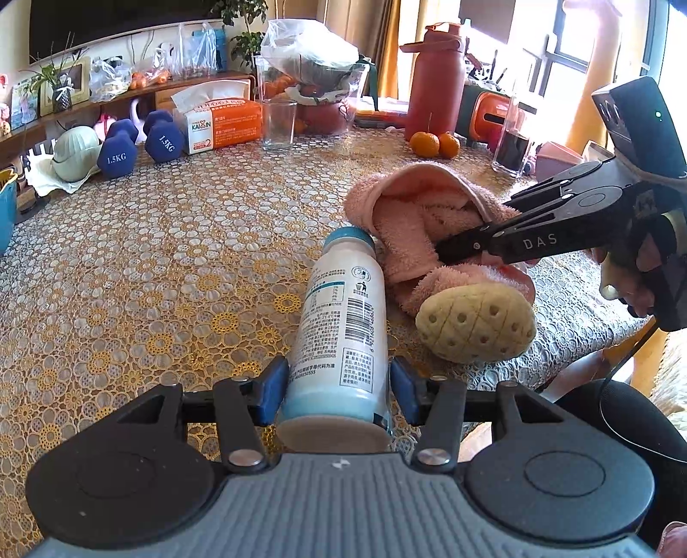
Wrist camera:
If you measured from the camera, would pixel (x=309, y=251) or pixel (x=103, y=112) be closer? Answer: Pixel (x=309, y=251)
what's the real distance pixel (x=103, y=112) to pixel (x=555, y=286)
Use centimetres. Answer: 193.0 cm
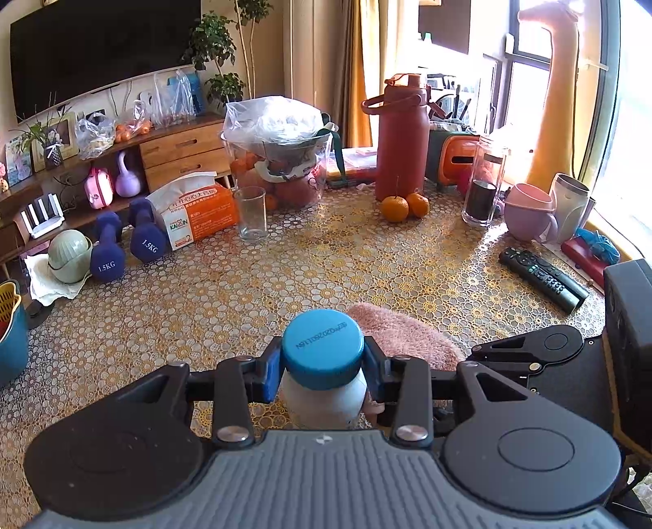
If you measured from the camera, would pixel (x=148, y=191) or pixel (x=353, y=324) be closer? Answer: Pixel (x=353, y=324)
what's the real distance pixel (x=217, y=164) to pixel (x=353, y=324)
Use centimetres. Answer: 163.8 cm
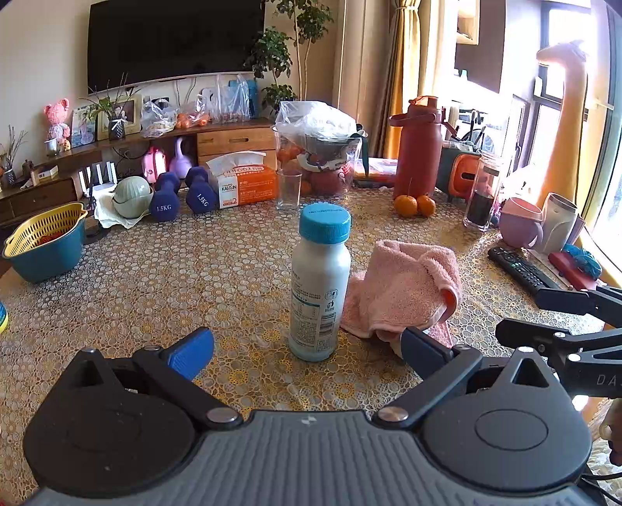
If you measured from the camera, would pixel (x=364, y=225) or pixel (x=85, y=164) be closer? Answer: Pixel (x=364, y=225)
what's the real distance pixel (x=254, y=345) to pixel (x=145, y=98)
Use centimetres. Answer: 193.0 cm
